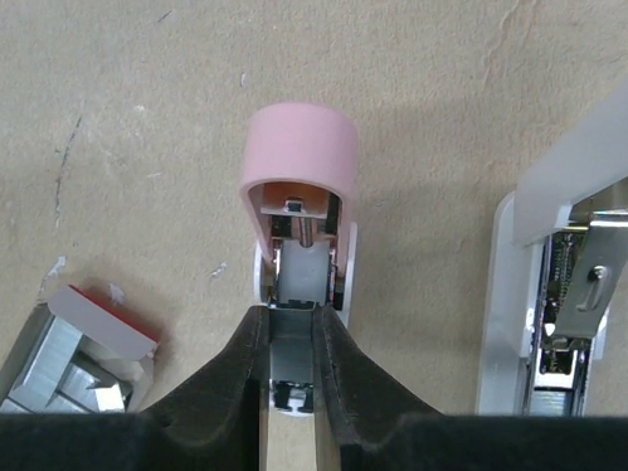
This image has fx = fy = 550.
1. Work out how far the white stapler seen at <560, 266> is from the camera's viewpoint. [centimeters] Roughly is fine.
13 cm
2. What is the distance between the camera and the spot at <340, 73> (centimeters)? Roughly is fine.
16 cm
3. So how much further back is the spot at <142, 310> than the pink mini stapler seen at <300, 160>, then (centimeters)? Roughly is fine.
8 cm
